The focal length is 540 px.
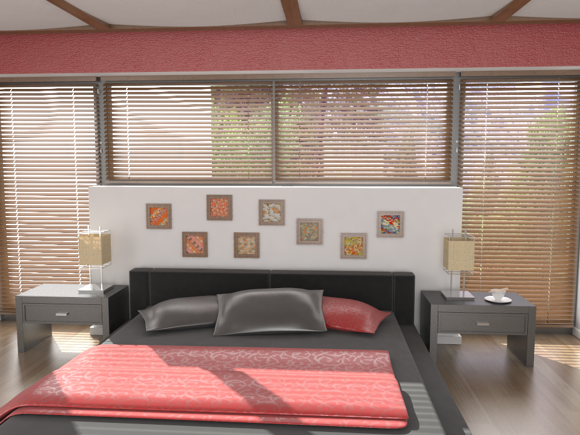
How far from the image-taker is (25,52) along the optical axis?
4263 millimetres

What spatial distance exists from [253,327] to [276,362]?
549mm

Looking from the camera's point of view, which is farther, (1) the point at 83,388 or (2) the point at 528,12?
(2) the point at 528,12

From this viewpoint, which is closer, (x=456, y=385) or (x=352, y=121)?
(x=456, y=385)

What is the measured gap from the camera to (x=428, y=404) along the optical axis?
7.96 feet

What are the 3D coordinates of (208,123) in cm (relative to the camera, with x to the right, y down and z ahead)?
(-67, -77, 439)

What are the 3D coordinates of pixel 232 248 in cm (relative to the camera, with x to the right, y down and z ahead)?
(-45, 24, 420)

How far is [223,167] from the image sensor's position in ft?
14.7

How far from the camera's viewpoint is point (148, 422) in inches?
88.5

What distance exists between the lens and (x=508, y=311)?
3.66 m

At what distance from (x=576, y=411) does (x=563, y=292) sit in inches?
59.4

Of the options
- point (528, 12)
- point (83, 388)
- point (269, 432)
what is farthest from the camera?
point (528, 12)

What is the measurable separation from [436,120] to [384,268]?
1.26m

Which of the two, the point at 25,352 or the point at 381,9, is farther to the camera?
the point at 25,352

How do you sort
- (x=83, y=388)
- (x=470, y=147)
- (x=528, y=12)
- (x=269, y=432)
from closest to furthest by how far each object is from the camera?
(x=269, y=432) → (x=83, y=388) → (x=528, y=12) → (x=470, y=147)

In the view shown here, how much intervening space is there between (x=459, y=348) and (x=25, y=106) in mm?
4013

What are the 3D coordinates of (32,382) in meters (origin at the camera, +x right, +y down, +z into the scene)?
(-1.64, 1.05, 3.40)

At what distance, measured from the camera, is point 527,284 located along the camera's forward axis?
4.34m

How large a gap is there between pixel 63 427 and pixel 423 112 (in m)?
3.32

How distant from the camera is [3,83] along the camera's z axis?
4510 millimetres

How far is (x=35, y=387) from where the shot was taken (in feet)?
8.20

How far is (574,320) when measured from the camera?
172 inches

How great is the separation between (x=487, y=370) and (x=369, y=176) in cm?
169
